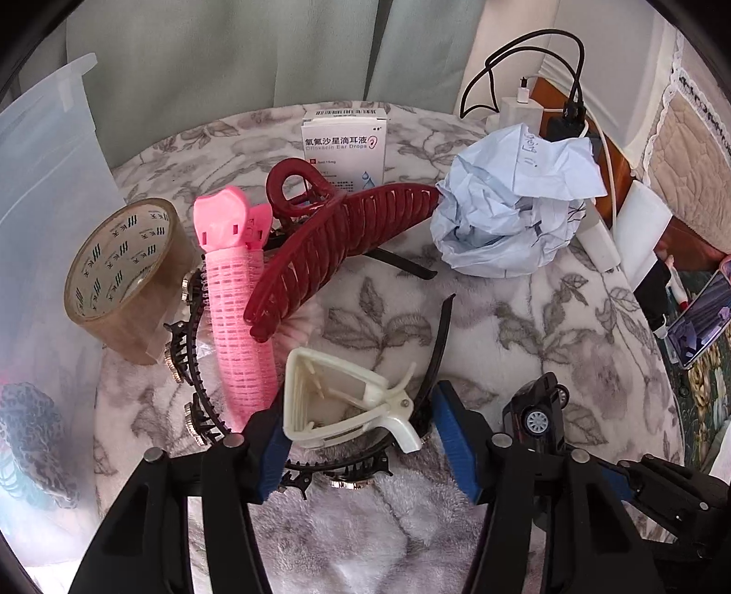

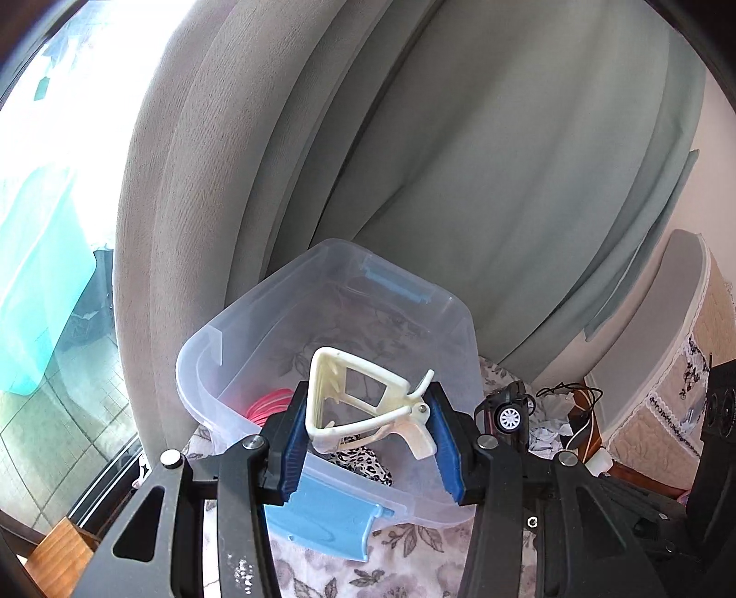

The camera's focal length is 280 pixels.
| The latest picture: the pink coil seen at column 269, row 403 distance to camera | 25.2 cm |
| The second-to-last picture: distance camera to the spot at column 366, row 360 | 13.5 cm |
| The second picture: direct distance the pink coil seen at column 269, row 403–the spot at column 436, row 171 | 39.4 cm |
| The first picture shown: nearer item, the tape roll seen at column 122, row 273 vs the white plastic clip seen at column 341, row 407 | the white plastic clip |
